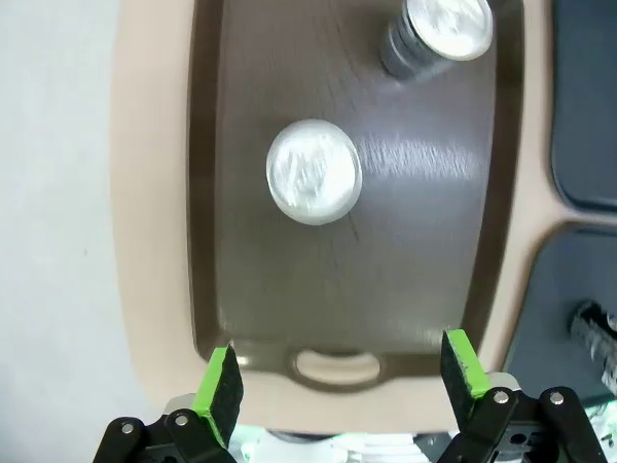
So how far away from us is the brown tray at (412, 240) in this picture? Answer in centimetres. 33.4 centimetres
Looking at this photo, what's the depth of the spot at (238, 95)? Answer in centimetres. 30.1 centimetres
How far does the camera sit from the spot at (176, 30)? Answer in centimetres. 28.5 centimetres
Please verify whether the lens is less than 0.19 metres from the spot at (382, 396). no
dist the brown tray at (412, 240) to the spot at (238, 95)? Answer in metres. 0.203 metres
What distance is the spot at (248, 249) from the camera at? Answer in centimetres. 33.9 centimetres
